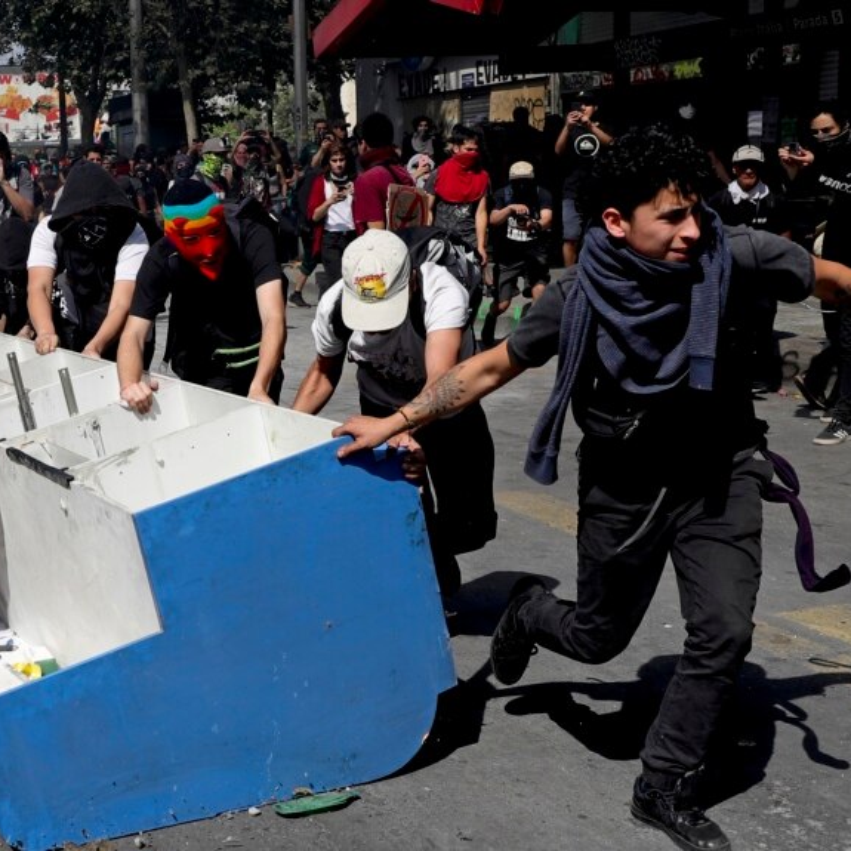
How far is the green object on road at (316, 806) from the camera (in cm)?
421.9
